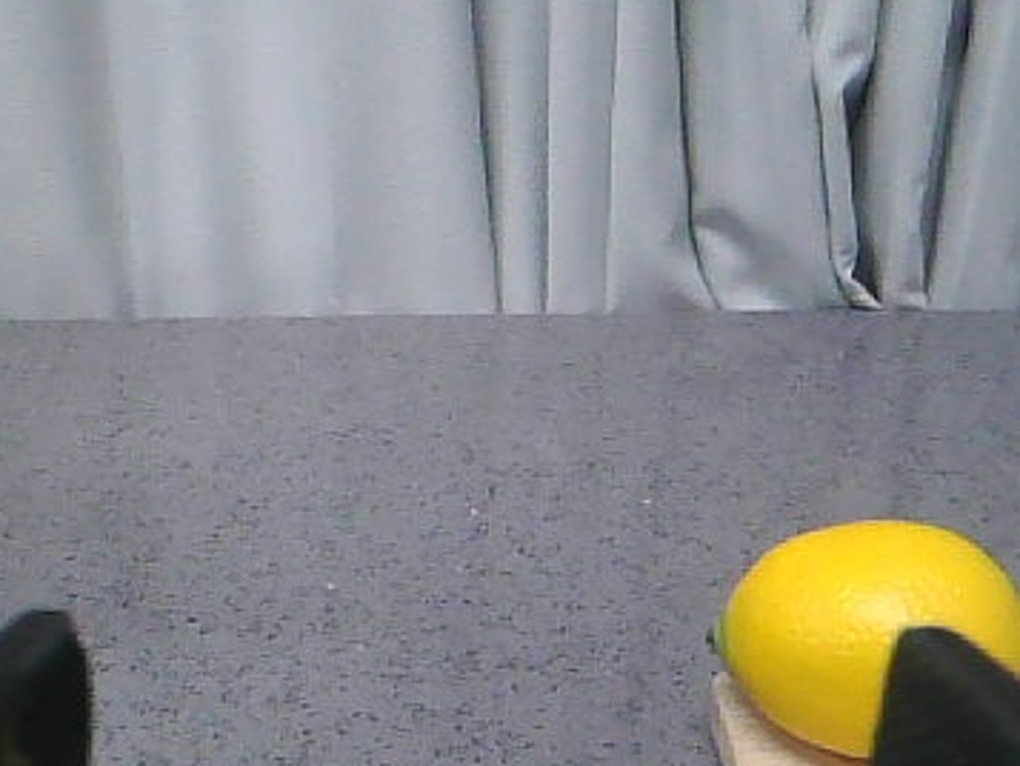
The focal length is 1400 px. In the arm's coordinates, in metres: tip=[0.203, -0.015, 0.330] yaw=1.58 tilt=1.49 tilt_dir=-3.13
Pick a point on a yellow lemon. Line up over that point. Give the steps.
Yellow lemon: at (810, 630)
Going straight down, the gripper lands: below the image
Gap right in the image: about 0.093 m
Gap up in the image: about 0.225 m
Image right, in the arm's axes = (cos(yaw), sin(yaw)) = (cos(1.58), sin(1.58)) = (-0.009, 1.000)
Image up, in the arm's axes = (-sin(yaw), cos(yaw)) = (-1.000, -0.009)
Move = gap right * image right + gap up * image up = 0.093 * (-0.009, 1.000) + 0.225 * (-1.000, -0.009) = (-0.226, 0.091) m
Goal = tip + move = (0.203, -0.015) + (-0.226, 0.091) = (-0.023, 0.076) m
Length of the move = sqrt((-0.226)^2 + 0.091^2) = 0.244 m
Lined up before moving (within 0.02 m)? 0.244 >= 0.02, so no
